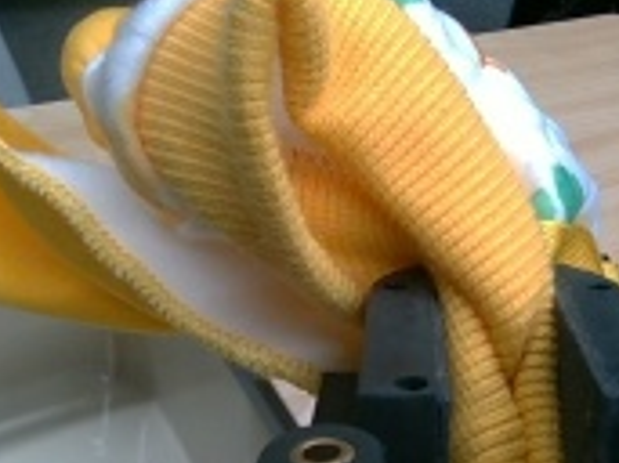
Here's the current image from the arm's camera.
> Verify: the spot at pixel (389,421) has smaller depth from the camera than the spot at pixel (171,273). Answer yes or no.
yes
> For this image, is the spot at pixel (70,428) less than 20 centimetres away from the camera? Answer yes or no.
no
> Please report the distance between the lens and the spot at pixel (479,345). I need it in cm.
roughly 9.1 centimetres
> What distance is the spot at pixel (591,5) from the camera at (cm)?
roughly 140.4 centimetres
